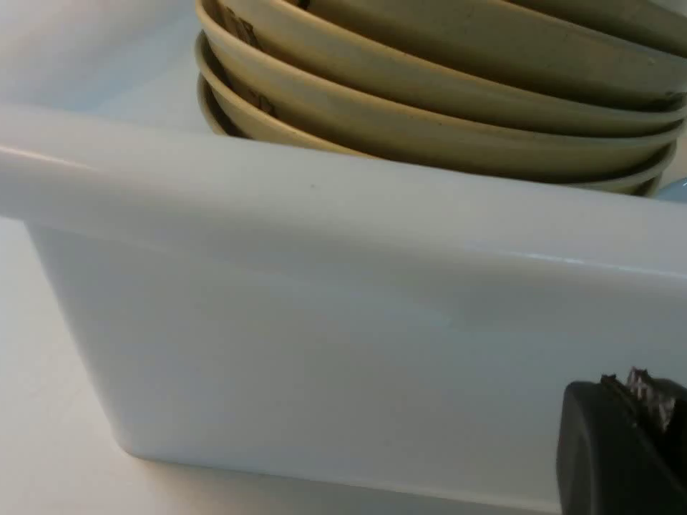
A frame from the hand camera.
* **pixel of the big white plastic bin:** (344, 322)
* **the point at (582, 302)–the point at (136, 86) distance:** 16.6 centimeters
